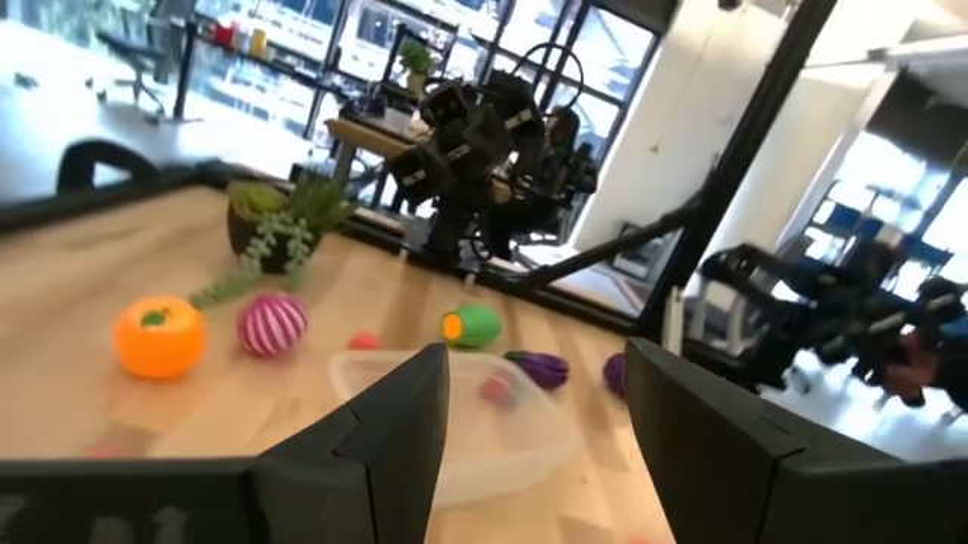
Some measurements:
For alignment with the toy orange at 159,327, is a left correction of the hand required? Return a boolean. true
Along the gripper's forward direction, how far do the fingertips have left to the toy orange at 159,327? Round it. About 19 cm along the axis.
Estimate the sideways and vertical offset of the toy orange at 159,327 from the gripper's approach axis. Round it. Shift 22 cm left and 8 cm down.
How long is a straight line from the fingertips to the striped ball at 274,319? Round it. Roughly 33 cm.
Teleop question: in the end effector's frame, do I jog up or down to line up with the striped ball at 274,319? You'd move down.
